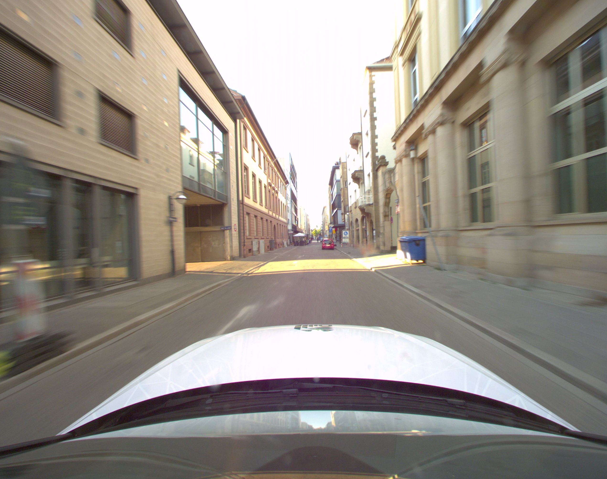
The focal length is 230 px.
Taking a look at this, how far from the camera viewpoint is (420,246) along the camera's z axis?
10.8m

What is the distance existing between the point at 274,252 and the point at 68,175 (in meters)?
23.1

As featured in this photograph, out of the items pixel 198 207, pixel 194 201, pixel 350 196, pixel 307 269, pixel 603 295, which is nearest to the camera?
pixel 603 295

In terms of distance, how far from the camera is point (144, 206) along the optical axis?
28.7 ft

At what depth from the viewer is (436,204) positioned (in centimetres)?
959

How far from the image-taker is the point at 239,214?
19540 mm

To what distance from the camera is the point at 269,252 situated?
2859cm

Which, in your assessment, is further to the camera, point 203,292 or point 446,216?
point 446,216

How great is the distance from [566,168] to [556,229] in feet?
5.25

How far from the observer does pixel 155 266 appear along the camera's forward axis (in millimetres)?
9136

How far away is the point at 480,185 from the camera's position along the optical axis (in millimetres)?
7865

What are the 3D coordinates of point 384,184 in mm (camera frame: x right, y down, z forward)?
(6407, -4312, 18071)

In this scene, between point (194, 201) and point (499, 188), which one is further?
point (194, 201)

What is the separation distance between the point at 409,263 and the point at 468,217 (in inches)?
149

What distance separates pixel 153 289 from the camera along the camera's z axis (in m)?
7.68

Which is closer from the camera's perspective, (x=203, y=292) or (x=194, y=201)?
(x=203, y=292)

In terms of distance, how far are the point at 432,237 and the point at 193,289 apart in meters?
8.85

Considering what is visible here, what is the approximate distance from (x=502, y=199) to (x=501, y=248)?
1.29 metres

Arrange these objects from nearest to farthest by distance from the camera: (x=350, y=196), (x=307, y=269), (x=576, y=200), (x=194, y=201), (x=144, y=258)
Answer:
(x=576, y=200)
(x=144, y=258)
(x=307, y=269)
(x=194, y=201)
(x=350, y=196)

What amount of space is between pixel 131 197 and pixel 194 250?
32.1 ft

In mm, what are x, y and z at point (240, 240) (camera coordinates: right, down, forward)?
(-5216, 73, 19472)

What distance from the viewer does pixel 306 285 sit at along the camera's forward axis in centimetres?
766

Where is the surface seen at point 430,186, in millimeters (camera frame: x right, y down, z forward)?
(5485, -2262, 9843)
